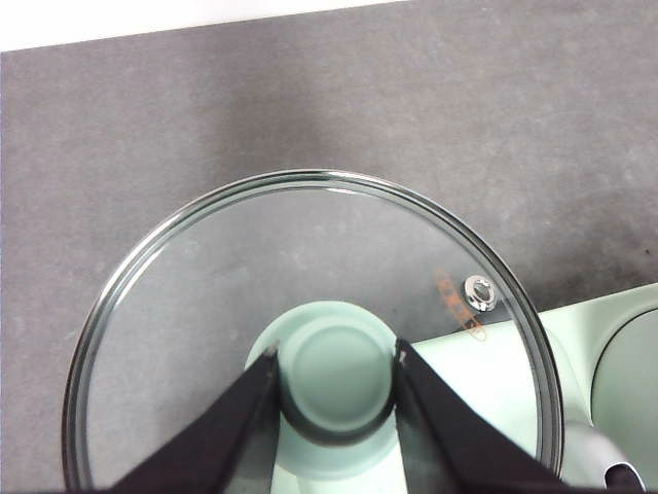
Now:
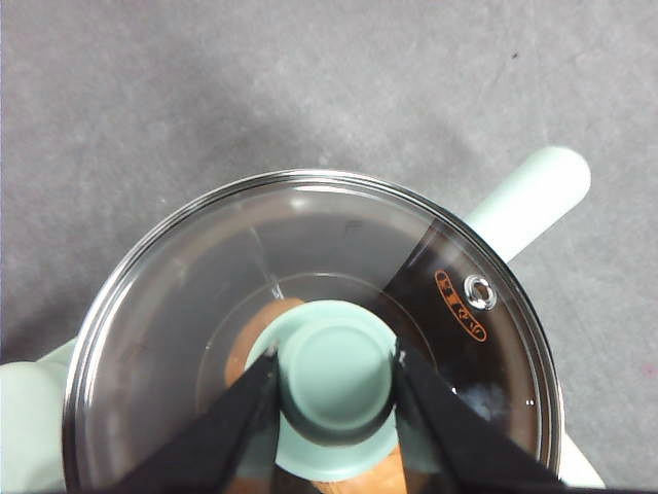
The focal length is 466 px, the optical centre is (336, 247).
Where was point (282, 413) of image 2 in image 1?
moved
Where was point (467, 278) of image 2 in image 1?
moved
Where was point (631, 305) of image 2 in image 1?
out of view
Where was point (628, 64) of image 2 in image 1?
out of view
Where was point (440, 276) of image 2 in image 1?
moved
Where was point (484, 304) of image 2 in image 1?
moved
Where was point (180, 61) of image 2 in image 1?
[574, 114]
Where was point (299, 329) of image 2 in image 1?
moved
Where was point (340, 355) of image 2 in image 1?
moved
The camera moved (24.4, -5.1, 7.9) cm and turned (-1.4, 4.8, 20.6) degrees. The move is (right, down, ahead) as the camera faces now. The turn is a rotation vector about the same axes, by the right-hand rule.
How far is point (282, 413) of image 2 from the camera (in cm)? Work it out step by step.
Match in image 1: it moved, so can't triangulate
Depth ≈ 11.7 cm
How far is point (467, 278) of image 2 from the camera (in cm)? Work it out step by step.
Match in image 1: it moved, so can't triangulate
Depth ≈ 17.6 cm
